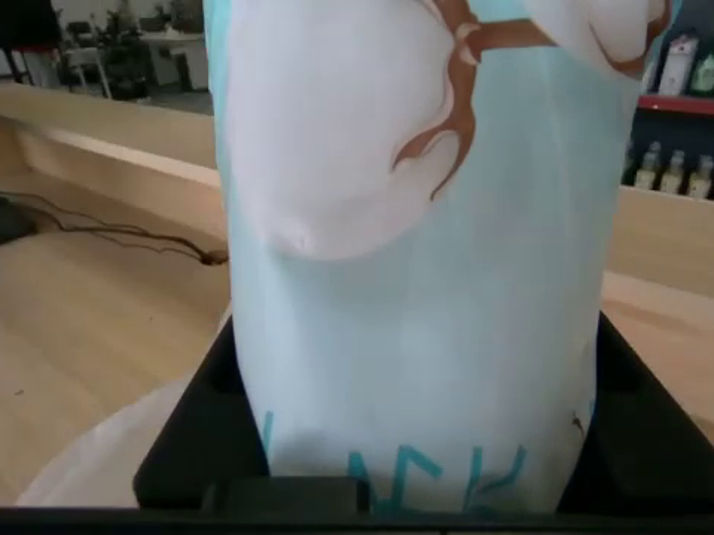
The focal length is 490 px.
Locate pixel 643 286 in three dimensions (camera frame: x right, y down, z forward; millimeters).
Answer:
(162, 11, 266)

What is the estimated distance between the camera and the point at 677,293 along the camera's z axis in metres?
0.256

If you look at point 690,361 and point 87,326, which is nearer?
point 690,361

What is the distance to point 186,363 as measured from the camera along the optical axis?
1.713 ft

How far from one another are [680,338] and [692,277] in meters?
0.148

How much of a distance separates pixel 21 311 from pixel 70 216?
1.018ft

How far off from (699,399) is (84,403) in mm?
554

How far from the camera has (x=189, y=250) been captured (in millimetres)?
773

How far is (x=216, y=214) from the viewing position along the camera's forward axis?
747mm

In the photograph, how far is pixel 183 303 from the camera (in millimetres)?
627

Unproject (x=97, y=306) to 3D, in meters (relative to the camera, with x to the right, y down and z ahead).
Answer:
(-0.328, 0.050, 0.629)

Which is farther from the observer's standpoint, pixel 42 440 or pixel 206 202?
pixel 206 202

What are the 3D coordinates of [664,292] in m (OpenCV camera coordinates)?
(0.170, 0.014, 0.260)

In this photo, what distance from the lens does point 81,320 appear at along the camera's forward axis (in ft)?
1.976

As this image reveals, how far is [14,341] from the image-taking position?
0.567 m

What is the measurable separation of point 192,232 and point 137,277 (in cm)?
13.3

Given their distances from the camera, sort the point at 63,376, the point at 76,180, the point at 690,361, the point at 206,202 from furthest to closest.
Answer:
1. the point at 76,180
2. the point at 206,202
3. the point at 63,376
4. the point at 690,361

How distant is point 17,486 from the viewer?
39.3 centimetres

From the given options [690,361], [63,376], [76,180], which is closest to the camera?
[690,361]

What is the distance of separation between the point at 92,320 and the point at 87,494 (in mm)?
388

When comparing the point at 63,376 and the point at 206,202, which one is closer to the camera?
the point at 63,376

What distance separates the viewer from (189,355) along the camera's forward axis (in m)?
0.532

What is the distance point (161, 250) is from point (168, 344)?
264mm
